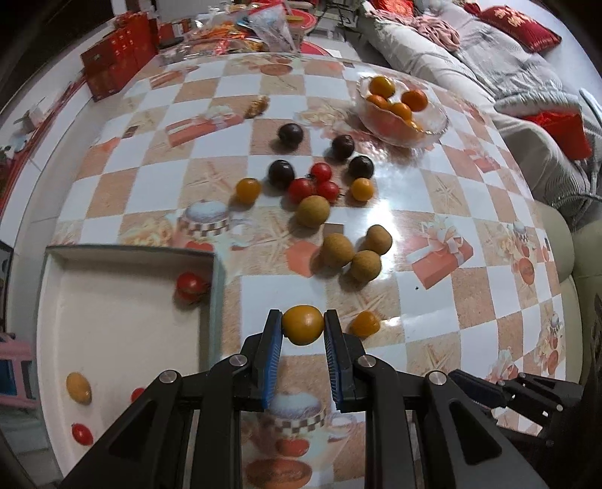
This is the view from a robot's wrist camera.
Query: Which is further off, the smooth yellow tomato near (x=303, y=325) or the glossy checkered table near (x=433, y=226)?
Result: glossy checkered table
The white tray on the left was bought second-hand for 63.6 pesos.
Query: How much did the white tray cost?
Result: 63.6 pesos
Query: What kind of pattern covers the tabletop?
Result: Checkered squares with printed pictures
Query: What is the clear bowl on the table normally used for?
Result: Holding or serving food
Query: Say the depth of the white tray near (x=124, y=320). Report lengths in cm. Leave out the unit.
Result: 15.0
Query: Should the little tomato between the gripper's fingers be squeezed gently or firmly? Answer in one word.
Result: Gently
